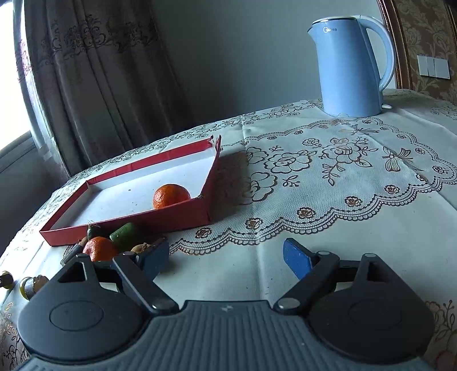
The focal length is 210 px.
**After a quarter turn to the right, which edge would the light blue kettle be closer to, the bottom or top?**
Bottom

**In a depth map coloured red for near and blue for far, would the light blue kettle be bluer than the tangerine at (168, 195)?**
Yes

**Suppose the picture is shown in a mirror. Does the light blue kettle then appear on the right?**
No

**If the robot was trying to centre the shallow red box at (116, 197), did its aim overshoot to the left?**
No

